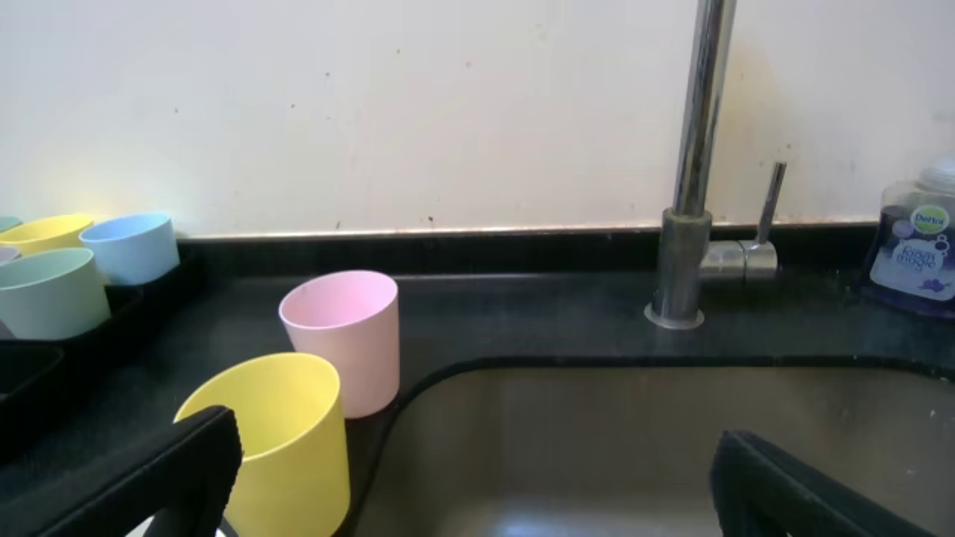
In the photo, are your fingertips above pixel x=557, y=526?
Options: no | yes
yes
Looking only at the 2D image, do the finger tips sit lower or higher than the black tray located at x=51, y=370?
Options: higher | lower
lower
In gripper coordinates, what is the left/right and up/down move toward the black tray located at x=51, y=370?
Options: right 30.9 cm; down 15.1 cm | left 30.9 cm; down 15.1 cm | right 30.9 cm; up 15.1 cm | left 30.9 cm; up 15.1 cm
left 30.9 cm; down 15.1 cm
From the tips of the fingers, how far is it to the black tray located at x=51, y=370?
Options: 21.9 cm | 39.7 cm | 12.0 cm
39.7 cm
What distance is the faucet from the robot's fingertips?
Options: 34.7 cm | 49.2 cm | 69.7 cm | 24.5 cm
34.7 cm
